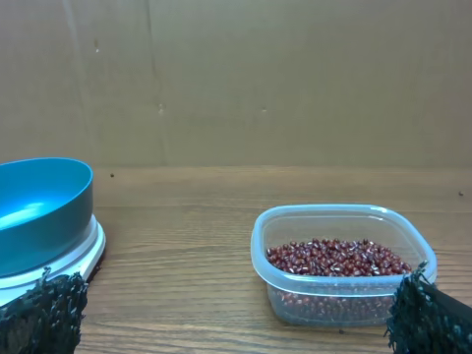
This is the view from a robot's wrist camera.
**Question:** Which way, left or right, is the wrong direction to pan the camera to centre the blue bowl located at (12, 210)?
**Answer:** right

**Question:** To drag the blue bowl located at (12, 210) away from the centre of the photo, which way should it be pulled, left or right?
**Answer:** left

